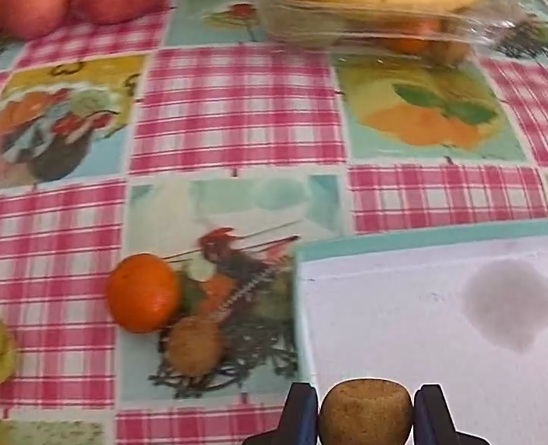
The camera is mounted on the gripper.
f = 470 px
The distance from the camera to the spot at (x=428, y=110) is 28.4 centimetres.
In camera coordinates, the spot at (x=483, y=163) has a depth of 26.0 centimetres.
From the camera's viewpoint, the farther of the spot at (x=483, y=66) and the spot at (x=222, y=388) is the spot at (x=483, y=66).
Of the spot at (x=468, y=38) and the spot at (x=465, y=312), the more distant from the viewpoint is the spot at (x=468, y=38).
In this image, the depth of the spot at (x=547, y=54) is roughly 34.4 centimetres.
